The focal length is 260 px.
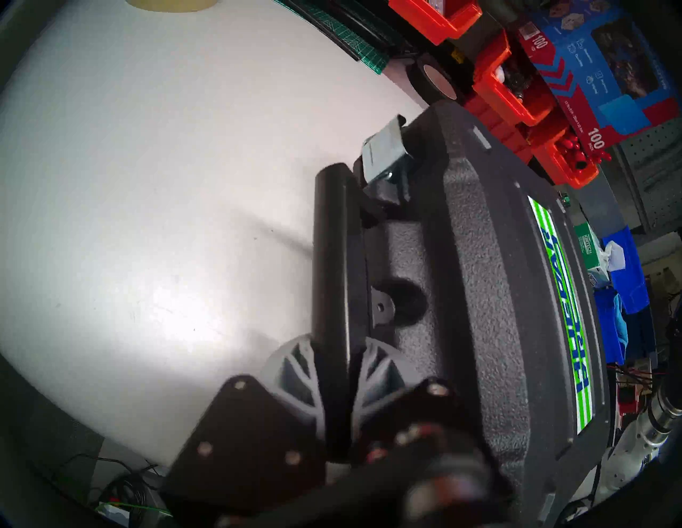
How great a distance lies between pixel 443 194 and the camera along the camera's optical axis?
12.8cm

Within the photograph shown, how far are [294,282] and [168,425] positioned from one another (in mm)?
110

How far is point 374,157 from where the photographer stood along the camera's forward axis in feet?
0.540

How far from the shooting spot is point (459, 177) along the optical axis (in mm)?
128

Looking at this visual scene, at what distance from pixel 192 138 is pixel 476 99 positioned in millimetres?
432

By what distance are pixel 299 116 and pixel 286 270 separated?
153mm

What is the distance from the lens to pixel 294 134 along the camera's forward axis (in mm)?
221

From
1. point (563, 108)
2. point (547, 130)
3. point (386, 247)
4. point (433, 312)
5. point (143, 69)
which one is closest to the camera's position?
point (433, 312)

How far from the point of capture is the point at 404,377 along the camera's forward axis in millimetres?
82

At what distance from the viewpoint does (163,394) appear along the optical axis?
0.119m

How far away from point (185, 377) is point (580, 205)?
0.782 metres

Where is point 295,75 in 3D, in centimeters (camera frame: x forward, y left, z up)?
(24.9, 4.7, 19.8)

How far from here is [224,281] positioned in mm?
154

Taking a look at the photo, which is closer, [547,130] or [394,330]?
[394,330]

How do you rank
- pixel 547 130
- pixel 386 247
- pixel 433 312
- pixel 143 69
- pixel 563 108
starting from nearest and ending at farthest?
1. pixel 433 312
2. pixel 386 247
3. pixel 143 69
4. pixel 563 108
5. pixel 547 130

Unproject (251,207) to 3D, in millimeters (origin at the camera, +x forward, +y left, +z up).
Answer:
(179, 62, 41)

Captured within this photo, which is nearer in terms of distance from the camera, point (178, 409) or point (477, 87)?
point (178, 409)

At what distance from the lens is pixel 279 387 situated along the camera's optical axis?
0.267 feet

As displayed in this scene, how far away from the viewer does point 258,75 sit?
0.729 feet

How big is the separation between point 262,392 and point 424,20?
404mm

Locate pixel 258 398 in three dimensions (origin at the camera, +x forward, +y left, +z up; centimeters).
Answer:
(7.2, 2.4, -3.9)

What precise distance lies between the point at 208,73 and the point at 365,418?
271 mm

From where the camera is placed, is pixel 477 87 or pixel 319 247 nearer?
pixel 319 247
